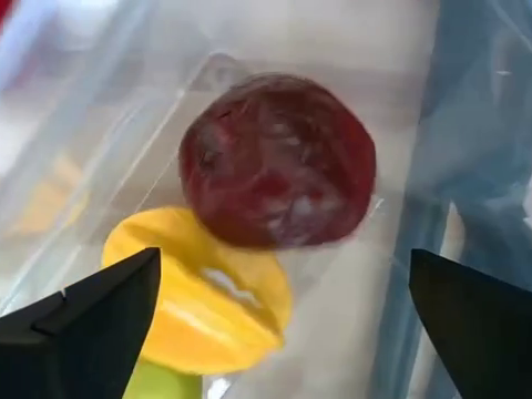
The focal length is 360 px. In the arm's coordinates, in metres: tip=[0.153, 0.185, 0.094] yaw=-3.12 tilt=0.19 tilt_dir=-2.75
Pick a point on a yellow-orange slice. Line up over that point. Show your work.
Yellow-orange slice: pixel (220, 305)
Spot straight below the gripper: (266, 227)
Offset right in the picture ~ -0.017 m
Offset up in the picture ~ -0.042 m
Picture right, in the arm's axes = (cos(yaw), sin(yaw)) = (cos(-3.12), sin(-3.12)) = (-1.000, -0.022)
Picture up, in the arm's axes = (-sin(yaw), cos(yaw)) = (0.022, -1.000)
Move = offset right * picture right + offset up * picture up = -0.017 * (-1.000, -0.022) + (-0.042) * (0.022, -1.000) = (0.016, 0.042) m
New position = tip + move = (0.153, 0.185) + (0.016, 0.042) = (0.169, 0.227) m
Distance to move = sqrt(0.016**2 + 0.042**2) = 0.045 m
Lined up before moving (within 0.02 m)? 0.045 >= 0.02, so no
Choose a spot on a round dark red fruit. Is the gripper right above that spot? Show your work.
Round dark red fruit: pixel (279, 161)
Spot straight below the gripper: (266, 227)
Offset right in the picture ~ 0.005 m
Offset up in the picture ~ 0.026 m
Picture right, in the arm's axes = (cos(yaw), sin(yaw)) = (cos(-3.12), sin(-3.12)) = (-1.000, -0.022)
Picture up, in the arm's axes = (-sin(yaw), cos(yaw)) = (0.022, -1.000)
Move = offset right * picture right + offset up * picture up = 0.005 * (-1.000, -0.022) + 0.026 * (0.022, -1.000) = (-0.004, -0.026) m
New position = tip + move = (0.153, 0.185) + (-0.004, -0.026) = (0.149, 0.159) m
Distance to move = sqrt((-0.004)**2 + (-0.026)**2) = 0.026 m
Lined up (within 0.02 m)? 0.026 >= 0.02, so no
